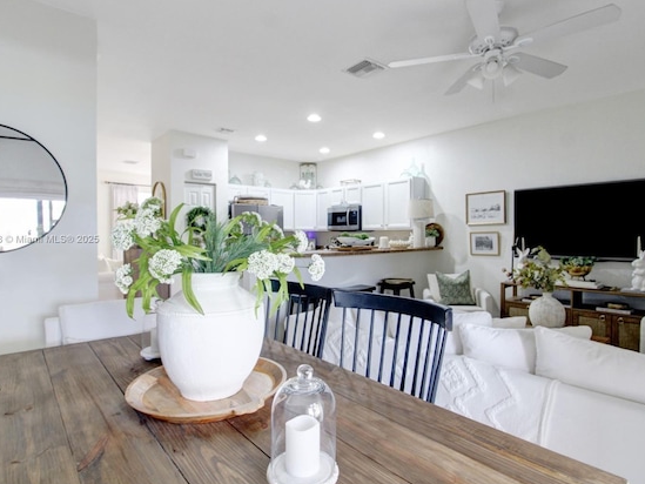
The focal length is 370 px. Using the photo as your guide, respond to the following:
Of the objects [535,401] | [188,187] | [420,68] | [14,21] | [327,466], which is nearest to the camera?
[327,466]

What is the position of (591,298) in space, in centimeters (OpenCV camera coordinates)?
(301, 64, 417)

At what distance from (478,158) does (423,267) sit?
1696 millimetres

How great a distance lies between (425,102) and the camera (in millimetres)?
4152

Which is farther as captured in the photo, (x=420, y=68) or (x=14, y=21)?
(x=420, y=68)

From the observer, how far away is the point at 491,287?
4.97 meters

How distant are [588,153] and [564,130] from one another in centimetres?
37

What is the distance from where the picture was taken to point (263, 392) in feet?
3.67

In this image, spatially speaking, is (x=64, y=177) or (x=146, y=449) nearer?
(x=146, y=449)

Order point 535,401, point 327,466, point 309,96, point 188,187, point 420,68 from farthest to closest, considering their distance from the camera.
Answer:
point 188,187 > point 309,96 > point 420,68 > point 535,401 > point 327,466

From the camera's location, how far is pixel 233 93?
150 inches

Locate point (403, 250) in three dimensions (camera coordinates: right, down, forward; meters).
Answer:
(1.06, 0.11, 4.87)

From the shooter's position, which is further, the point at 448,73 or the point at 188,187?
the point at 188,187

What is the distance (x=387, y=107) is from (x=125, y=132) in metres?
3.56

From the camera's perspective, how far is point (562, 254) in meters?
4.37

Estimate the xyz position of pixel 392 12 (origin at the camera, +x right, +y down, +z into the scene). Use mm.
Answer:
(457, -1487, 2408)

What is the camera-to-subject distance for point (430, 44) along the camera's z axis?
2.83 meters

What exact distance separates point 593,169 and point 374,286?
2782mm

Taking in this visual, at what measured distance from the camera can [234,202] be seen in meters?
5.79

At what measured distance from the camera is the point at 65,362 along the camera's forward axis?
144 centimetres

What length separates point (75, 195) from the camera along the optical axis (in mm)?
2410

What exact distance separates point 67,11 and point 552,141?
15.9 feet

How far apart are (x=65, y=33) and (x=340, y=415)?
112 inches
